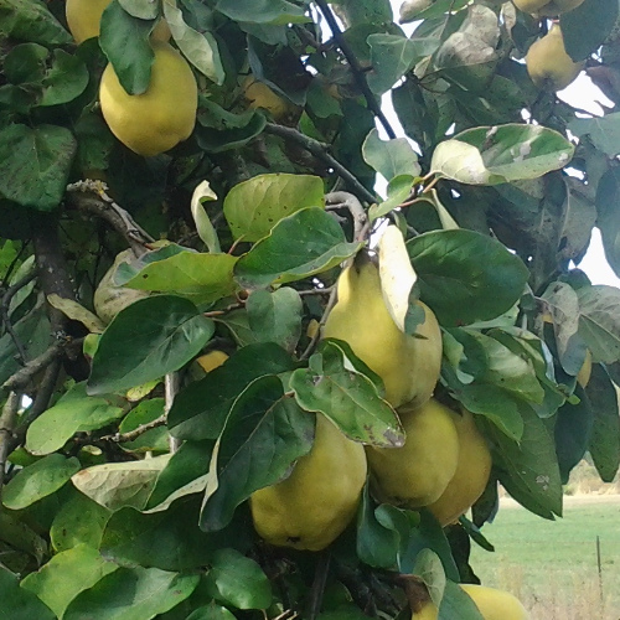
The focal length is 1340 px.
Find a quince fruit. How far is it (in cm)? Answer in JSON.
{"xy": [385, 336], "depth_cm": 84.5}
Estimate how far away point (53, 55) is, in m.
1.166
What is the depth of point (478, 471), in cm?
98.8
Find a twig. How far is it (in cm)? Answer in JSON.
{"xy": [323, 156], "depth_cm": 124.5}
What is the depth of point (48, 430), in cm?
99.0
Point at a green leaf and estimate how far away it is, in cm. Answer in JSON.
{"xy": [254, 448], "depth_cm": 81.3}
